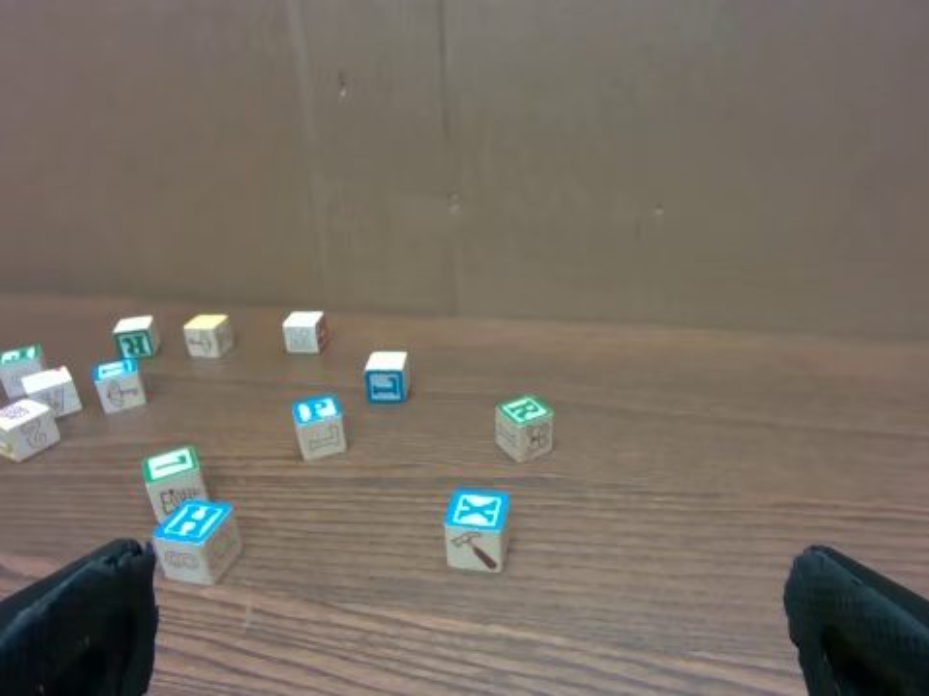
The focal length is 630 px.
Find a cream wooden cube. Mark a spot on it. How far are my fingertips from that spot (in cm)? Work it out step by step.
Where the fingertips would meet: pixel (486, 575), depth ≈ 9.5 cm
Cream wooden cube: pixel (22, 432), depth ≈ 43.3 cm
Ahead = object depth - fingertip depth = 43.3 - 9.5 = 33.8 cm
Right of the fingertips ≈ -32.4 cm
Down from the fingertips ≈ 2.6 cm
Distance = sqrt(ahead^2 + right^2 + down^2) = sqrt(33.8^2 + (-32.4)^2 + 2.6^2) = 46.9 cm
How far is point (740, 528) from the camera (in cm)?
35.8
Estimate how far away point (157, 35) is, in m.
0.59
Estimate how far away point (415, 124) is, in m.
0.58
